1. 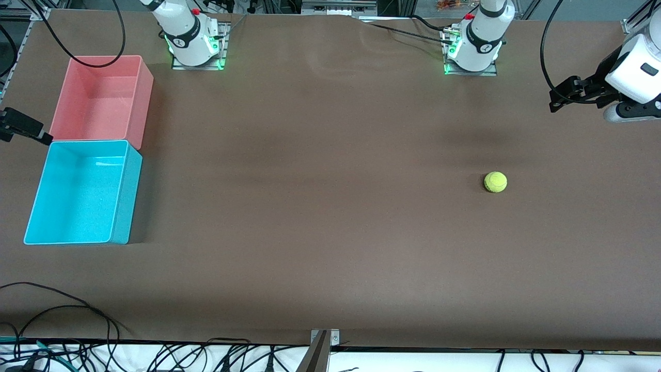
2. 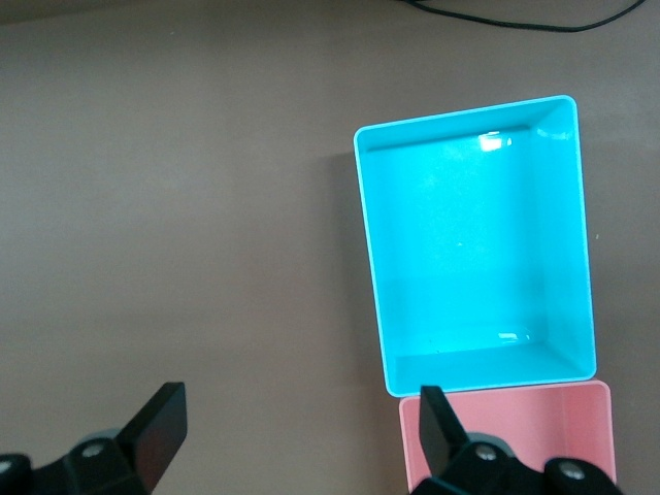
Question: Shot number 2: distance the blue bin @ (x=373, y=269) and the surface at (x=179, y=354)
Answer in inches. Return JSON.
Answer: {"value_in": 13.6}

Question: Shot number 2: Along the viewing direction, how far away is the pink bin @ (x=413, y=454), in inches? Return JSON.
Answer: {"value_in": 20.8}

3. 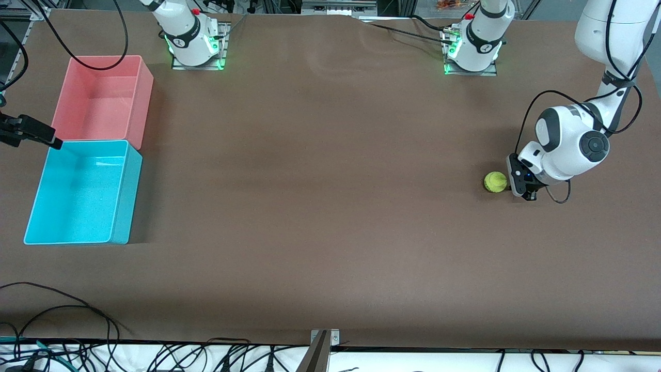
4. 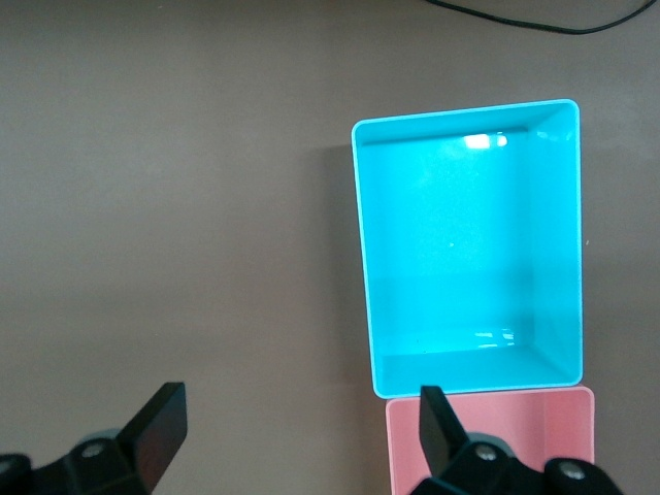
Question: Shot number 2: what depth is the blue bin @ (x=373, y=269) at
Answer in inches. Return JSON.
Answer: {"value_in": 18.2}

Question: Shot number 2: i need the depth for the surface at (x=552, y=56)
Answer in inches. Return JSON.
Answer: {"value_in": 20.3}

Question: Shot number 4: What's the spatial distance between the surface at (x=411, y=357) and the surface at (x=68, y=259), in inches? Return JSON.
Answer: {"value_in": 20.1}

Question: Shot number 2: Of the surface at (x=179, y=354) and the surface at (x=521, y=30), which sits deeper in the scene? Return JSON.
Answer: {"value": "surface at (x=179, y=354)"}

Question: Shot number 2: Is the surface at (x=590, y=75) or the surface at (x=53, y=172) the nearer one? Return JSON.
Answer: {"value": "surface at (x=590, y=75)"}

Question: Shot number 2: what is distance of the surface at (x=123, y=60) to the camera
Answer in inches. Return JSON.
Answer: {"value_in": 22.5}

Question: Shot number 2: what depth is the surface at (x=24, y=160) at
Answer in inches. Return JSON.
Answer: {"value_in": 23.6}

